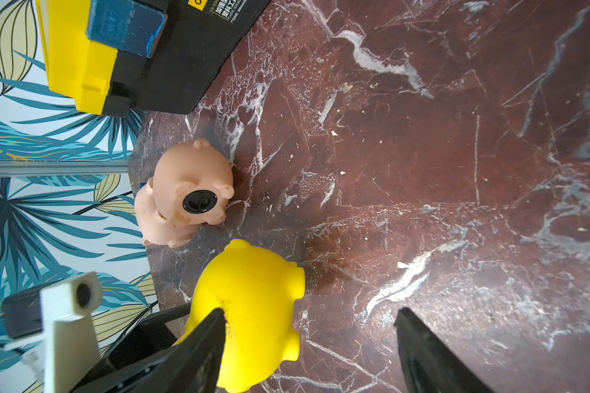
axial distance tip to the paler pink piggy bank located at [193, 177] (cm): 20
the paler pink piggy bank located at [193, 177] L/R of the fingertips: left
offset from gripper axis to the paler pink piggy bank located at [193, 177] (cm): left by 15 / down by 2
